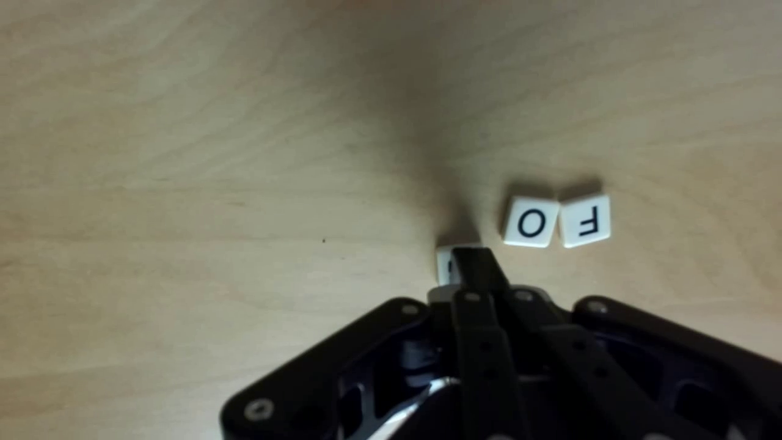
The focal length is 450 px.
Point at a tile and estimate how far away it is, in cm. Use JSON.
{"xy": [584, 217], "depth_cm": 16.9}
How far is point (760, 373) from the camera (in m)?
0.095
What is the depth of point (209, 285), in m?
0.167
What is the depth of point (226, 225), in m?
0.159
